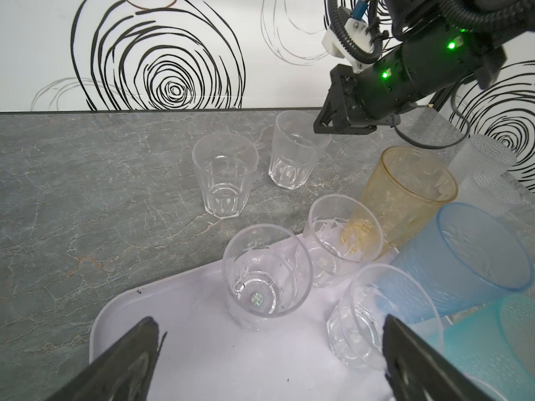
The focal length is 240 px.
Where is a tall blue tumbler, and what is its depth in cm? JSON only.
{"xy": [455, 260], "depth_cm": 19.9}
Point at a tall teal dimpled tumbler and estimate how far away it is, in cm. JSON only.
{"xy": [514, 346], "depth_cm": 18.5}
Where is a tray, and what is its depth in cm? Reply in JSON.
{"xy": [217, 361], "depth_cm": 24.2}
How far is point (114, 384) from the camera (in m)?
0.069
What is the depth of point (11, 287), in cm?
25.3
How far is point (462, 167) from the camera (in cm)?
43.9
